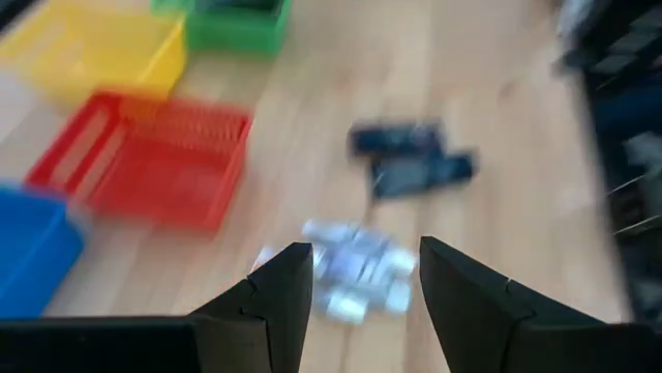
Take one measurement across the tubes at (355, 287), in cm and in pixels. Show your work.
Physical span ~ 7.7 cm
Endpoints: (353, 322), (361, 226)
Span in pixels = sqrt((361 - 353)**2 + (322 - 226)**2) = 96 px
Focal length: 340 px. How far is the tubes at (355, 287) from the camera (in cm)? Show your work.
Depth = focal length * physical span / span in pixels = 340 * 7.7 / 96 = 27.3 cm
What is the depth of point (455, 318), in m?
0.08
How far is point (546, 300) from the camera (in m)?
0.07
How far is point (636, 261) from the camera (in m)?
0.29
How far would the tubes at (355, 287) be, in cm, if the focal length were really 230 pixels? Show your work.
Depth = focal length * physical span / span in pixels = 230 * 7.7 / 96 = 18.4 cm
